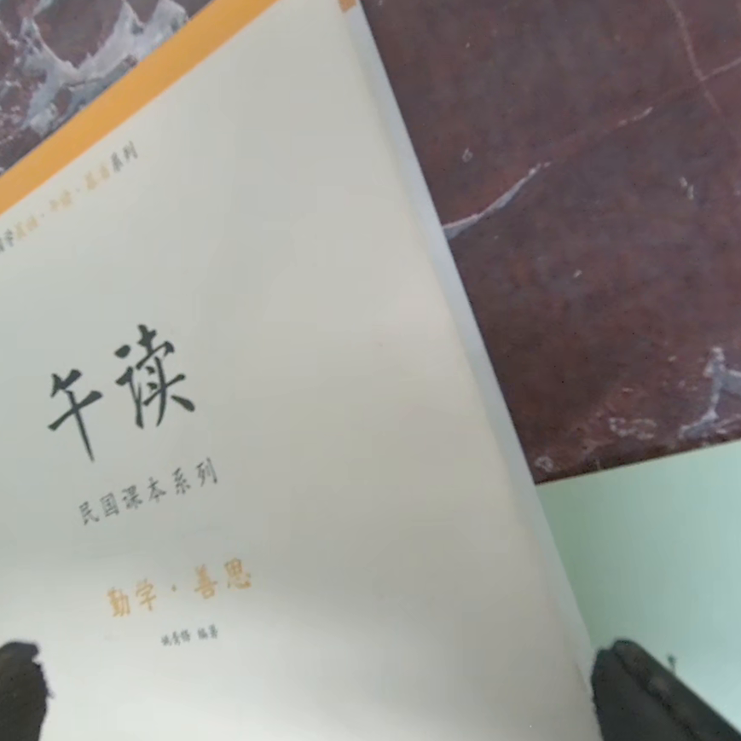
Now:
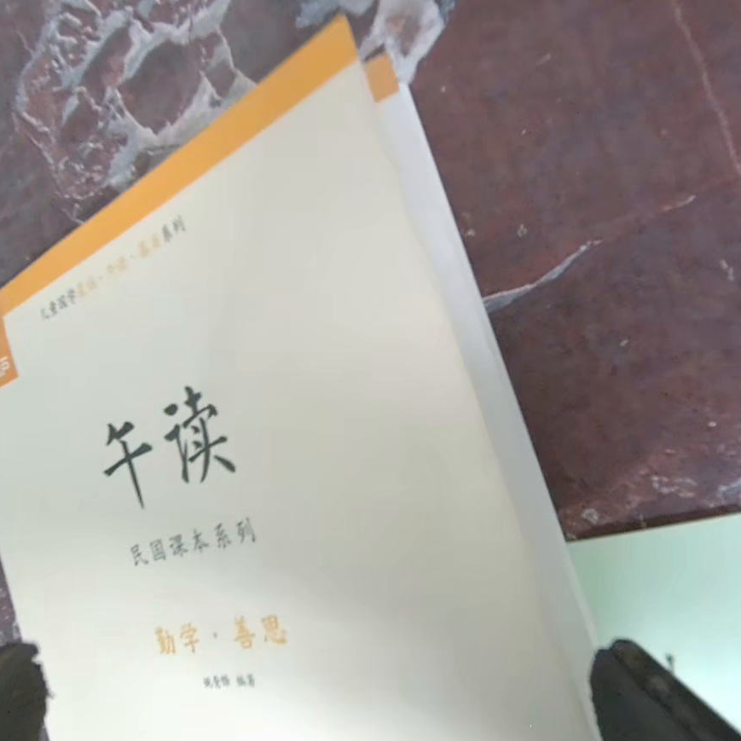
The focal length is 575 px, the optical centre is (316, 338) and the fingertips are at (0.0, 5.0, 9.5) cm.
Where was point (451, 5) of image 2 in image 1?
out of view
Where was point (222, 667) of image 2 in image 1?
[182, 622]
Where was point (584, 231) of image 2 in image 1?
[534, 152]
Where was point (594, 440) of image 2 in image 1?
[547, 382]
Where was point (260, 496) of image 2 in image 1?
[222, 435]
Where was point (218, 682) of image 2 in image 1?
[178, 638]
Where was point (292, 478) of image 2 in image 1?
[258, 420]
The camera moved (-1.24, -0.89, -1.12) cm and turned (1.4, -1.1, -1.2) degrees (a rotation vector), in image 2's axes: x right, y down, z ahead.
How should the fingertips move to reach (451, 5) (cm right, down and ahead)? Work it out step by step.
Same point in image 1: out of view, so can't triangulate
Estimated depth ≈ 13.3 cm
Right of the camera ≈ 3.1 cm
Down from the camera ≈ -7.2 cm
Offset = (right, down, depth) - fingertips = (3.1, -7.2, 13.3) - (0.0, 5.0, 9.5) = (3.1, -12.2, 3.8) cm
Between the fingers? no
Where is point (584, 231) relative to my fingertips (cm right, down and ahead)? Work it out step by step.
Same point in image 1: (534, 152)
Lens distortion: small
Without the rotation = (534, 152) rotated by (-1.4, 1.1, 1.2) degrees = (549, 171)
Parallax in y = 171 - 231 = -60 px
Pixels from centre = 171 - 338 = -167 px
Depth = (focal length · move down - pixels from centre · move ahead) / parallax = (575 · (-0.89) - (-167) · (-1.12)) / (-60) = (-511.75 - 187.04) / (-60) = -698.79 / (-60) = 11.6 cm
Right of the camera ≈ 5.5 cm
Down from the camera ≈ -2.0 cm
Offset = (right, down, depth) - fingertips = (5.5, -2.0, 11.6) - (0.0, 5.0, 9.5) = (5.5, -7.0, 2.1) cm
Between the fingers? no
